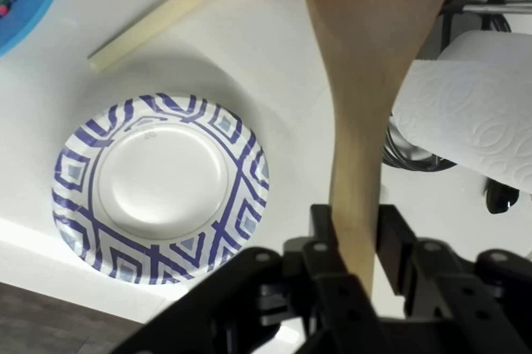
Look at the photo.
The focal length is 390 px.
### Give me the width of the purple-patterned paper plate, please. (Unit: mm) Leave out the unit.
149

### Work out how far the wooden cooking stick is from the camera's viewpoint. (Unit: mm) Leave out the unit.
160

